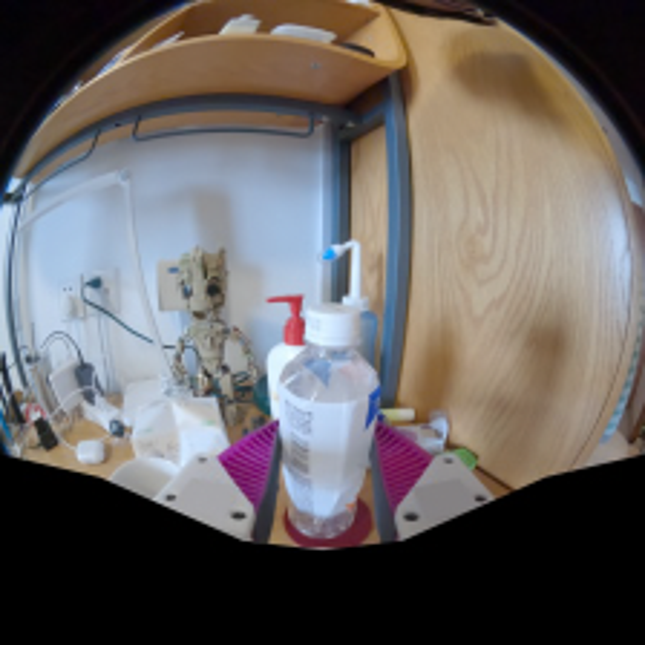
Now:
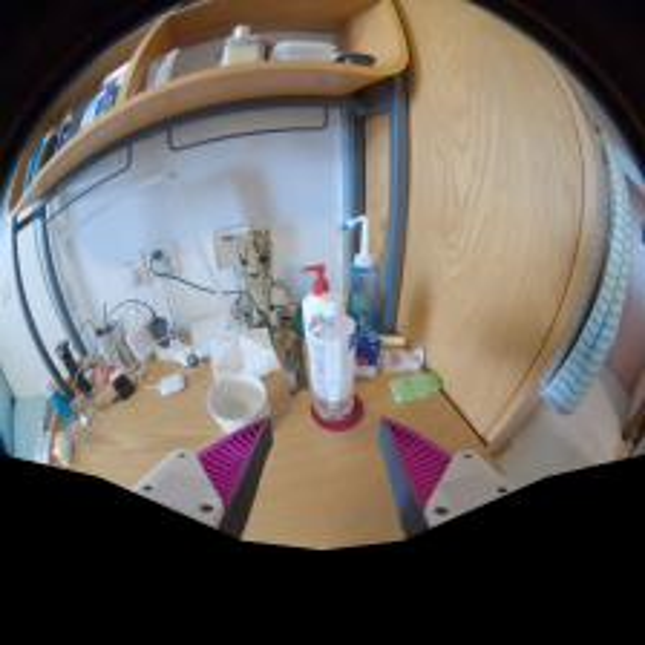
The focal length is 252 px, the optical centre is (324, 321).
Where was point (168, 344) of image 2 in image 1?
[93, 399]
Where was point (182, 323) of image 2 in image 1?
[117, 381]
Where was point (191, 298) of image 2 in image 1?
[128, 348]
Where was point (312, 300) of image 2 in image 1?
[282, 350]
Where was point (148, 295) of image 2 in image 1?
[82, 334]
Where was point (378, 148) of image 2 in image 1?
[368, 169]
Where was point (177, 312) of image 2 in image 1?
[111, 364]
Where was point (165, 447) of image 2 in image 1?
out of view
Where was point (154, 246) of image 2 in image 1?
[94, 271]
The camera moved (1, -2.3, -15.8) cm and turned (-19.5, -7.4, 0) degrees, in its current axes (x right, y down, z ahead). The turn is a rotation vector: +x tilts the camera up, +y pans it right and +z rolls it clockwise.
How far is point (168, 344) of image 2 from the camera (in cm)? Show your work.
In image 1: (93, 399)
Lens distortion: too large to triangulate
Estimated depth: about 49.5 cm
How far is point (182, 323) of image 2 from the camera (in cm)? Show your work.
In image 1: (117, 381)
Lens distortion: too large to triangulate
Estimated depth: about 58.9 cm
